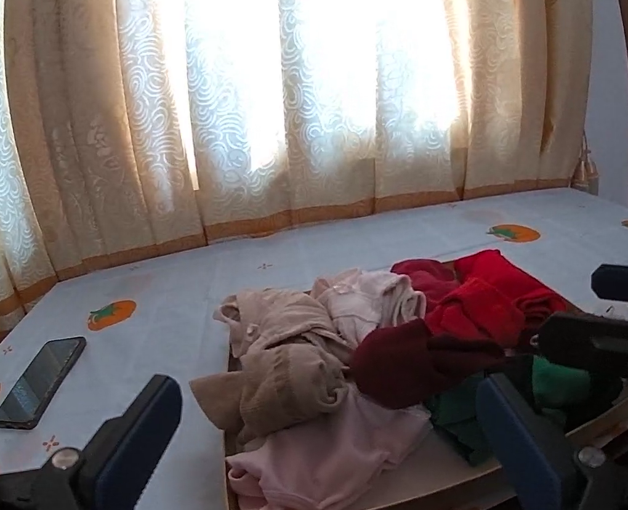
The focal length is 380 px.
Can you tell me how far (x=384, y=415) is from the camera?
221 millimetres

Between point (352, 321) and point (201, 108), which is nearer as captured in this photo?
point (352, 321)

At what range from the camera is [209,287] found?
0.51m

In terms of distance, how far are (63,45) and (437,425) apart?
2.406 feet

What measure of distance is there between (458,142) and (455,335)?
57.1 centimetres

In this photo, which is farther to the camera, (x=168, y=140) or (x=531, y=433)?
(x=168, y=140)

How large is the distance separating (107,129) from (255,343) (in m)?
0.49

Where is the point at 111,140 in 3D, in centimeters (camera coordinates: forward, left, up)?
(55.5, 34.5, 19.8)

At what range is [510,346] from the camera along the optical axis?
0.23 metres

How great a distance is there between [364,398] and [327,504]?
0.07 m

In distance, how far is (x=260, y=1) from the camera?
1.667ft

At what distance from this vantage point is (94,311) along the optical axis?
0.49 meters

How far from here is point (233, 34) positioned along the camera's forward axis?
524 millimetres

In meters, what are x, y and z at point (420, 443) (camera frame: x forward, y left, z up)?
(0.219, -0.070, -0.123)

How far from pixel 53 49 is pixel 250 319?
0.59m

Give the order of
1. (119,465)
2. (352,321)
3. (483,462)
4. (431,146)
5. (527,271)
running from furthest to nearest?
(431,146), (527,271), (352,321), (483,462), (119,465)

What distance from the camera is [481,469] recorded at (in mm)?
190

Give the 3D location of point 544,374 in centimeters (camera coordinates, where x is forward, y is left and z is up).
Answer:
(19.6, -14.4, -7.4)

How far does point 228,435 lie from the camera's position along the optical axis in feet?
0.72

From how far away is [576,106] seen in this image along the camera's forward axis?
0.65 m

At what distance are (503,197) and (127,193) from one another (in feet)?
2.37

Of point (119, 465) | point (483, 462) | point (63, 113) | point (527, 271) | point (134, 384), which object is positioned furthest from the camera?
point (63, 113)

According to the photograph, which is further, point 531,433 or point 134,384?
point 134,384
